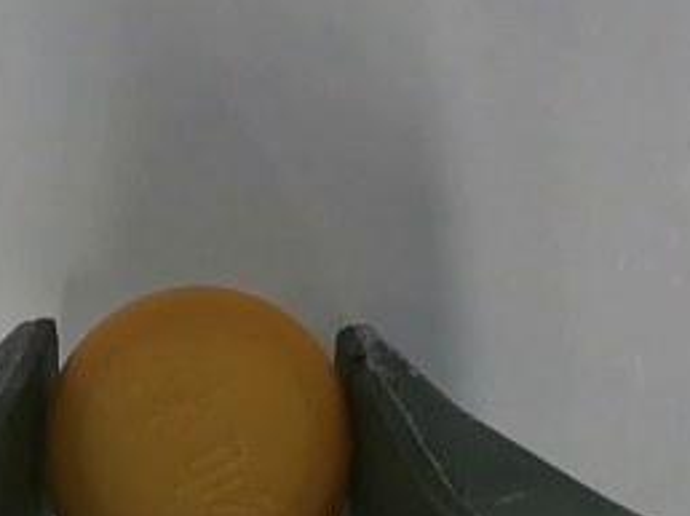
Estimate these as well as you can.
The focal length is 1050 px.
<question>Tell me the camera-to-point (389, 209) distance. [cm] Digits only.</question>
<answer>15.2</answer>
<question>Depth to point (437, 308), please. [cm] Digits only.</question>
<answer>15.3</answer>
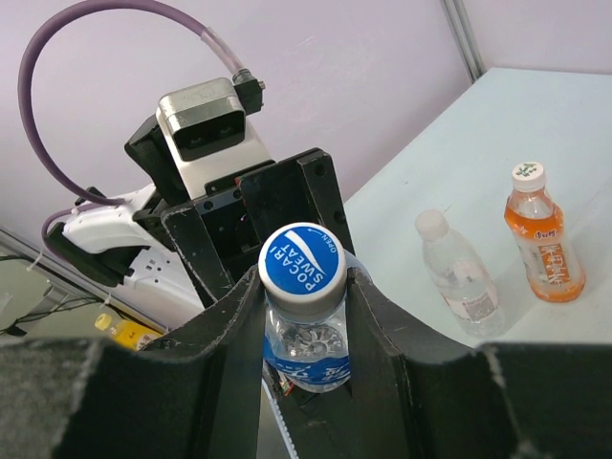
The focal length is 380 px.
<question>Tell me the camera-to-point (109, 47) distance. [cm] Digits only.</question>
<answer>64.4</answer>
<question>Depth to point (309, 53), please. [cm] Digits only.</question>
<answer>78.5</answer>
